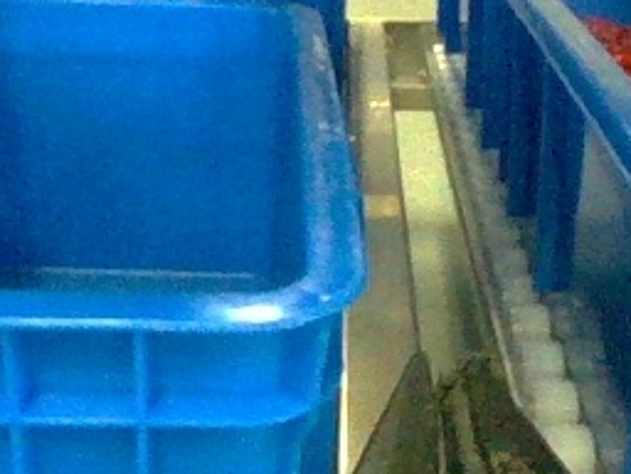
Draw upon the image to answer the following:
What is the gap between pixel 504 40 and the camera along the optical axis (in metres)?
0.66

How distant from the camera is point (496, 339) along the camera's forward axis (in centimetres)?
57.8

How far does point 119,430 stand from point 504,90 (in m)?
0.51

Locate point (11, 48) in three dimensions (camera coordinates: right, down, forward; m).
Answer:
(-0.157, -0.098, 0.509)

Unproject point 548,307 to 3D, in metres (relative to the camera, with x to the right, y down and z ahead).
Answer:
(0.135, 0.040, 0.575)

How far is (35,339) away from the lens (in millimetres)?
220

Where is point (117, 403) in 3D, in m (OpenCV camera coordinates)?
(-0.044, 0.037, 0.227)

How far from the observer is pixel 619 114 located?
33.9cm

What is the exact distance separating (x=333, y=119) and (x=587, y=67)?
116mm

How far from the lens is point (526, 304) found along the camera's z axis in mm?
588

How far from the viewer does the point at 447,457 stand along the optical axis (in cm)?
8.8

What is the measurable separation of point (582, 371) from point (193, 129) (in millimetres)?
240

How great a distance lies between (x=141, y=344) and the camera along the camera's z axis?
216 millimetres

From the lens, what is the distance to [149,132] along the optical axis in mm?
529

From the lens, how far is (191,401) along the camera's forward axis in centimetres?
22.9

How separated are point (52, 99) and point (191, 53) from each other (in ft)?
0.26

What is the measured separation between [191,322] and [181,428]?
33 millimetres
